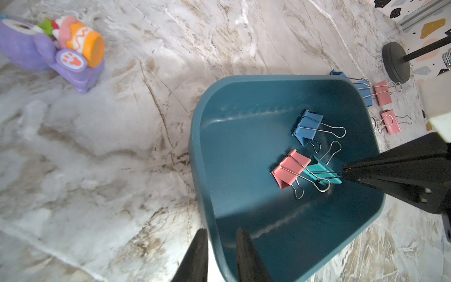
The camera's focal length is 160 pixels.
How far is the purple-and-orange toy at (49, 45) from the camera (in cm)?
11.3
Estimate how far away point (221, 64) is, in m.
0.204
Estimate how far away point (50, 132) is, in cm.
12.5
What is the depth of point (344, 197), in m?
0.220
